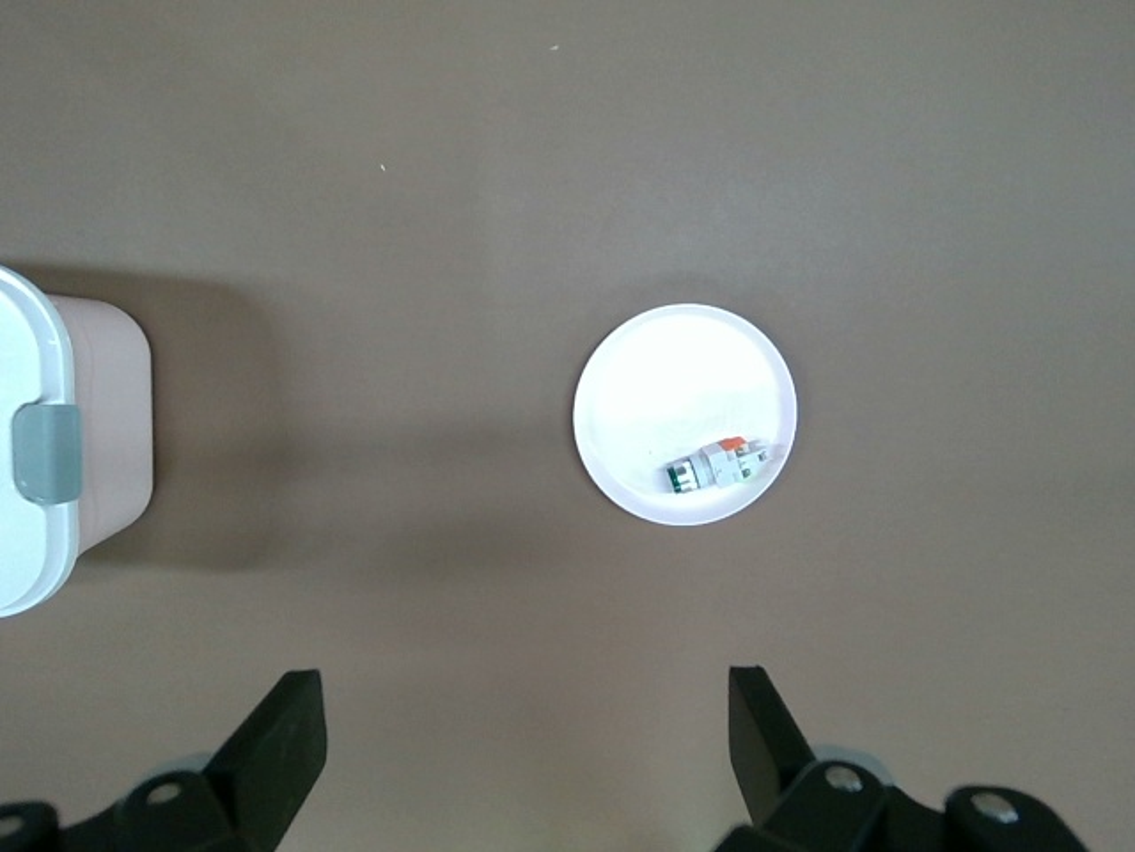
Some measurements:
Please work out how wide the white plate is. [inches] Roughly is fine. Tell me briefly. Answer: For the white plate, the width is 7 inches.
